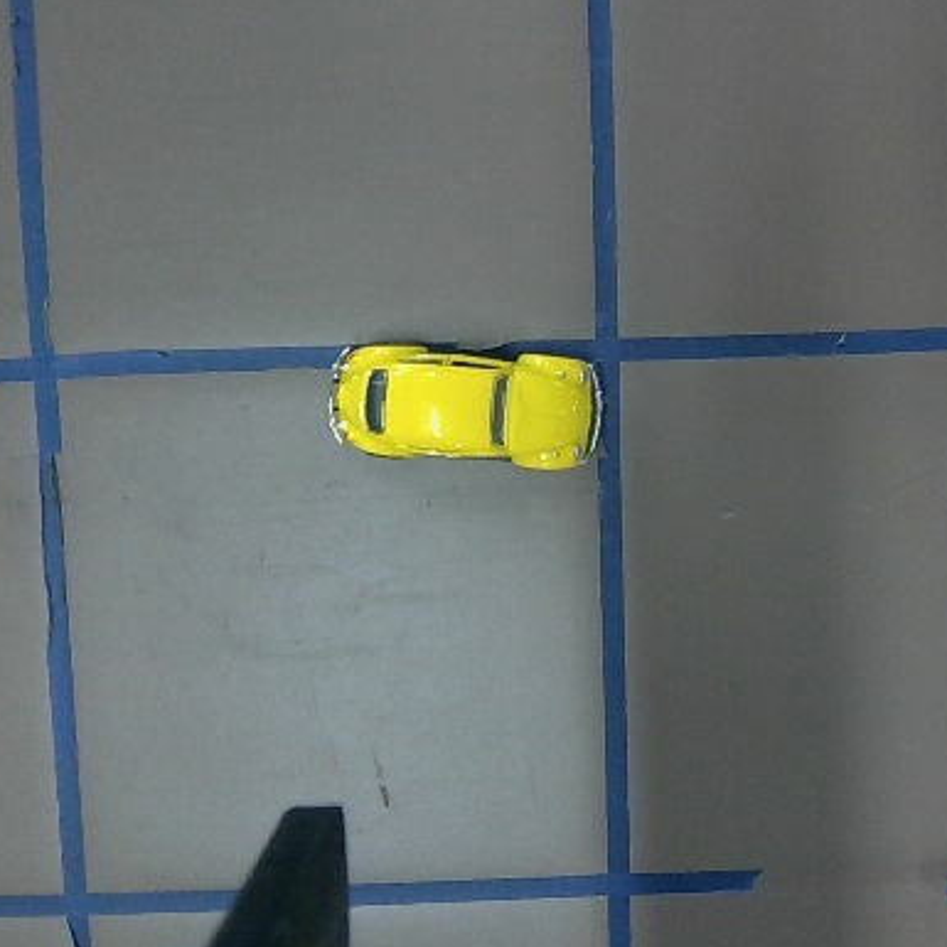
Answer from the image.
Report the distance the yellow beetle car at (402,402) lies ahead of the fingertips along the gripper's heading. Round it.
roughly 12 inches

Is the yellow beetle car at (402,402) located at the right of the gripper, in this picture?
no

